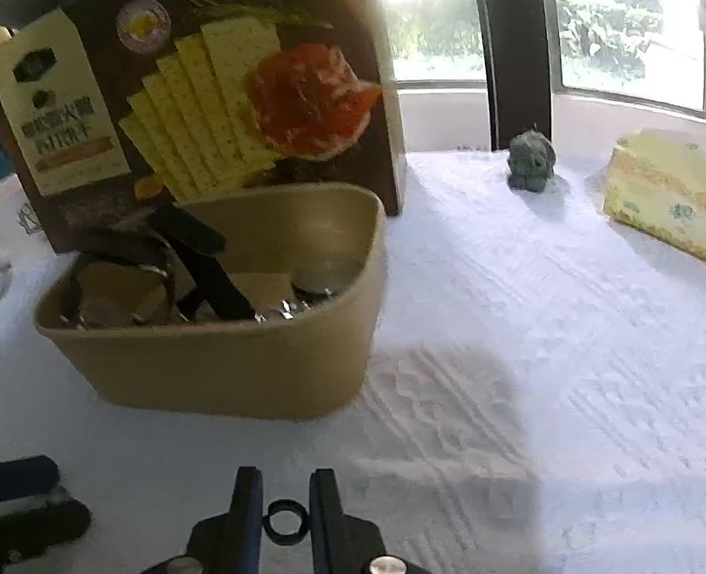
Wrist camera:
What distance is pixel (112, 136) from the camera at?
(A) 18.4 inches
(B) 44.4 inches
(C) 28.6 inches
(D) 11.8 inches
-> (D) 11.8 inches
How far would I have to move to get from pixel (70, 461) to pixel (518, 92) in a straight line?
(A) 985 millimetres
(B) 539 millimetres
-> (B) 539 millimetres
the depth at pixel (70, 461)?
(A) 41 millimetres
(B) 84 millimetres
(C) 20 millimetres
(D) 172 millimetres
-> (D) 172 millimetres
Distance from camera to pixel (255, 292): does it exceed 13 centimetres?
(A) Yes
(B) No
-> (A) Yes
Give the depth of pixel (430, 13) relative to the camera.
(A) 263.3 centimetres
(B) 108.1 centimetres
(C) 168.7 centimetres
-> (C) 168.7 centimetres
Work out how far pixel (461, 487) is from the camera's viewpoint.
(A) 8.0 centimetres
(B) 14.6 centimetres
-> (B) 14.6 centimetres
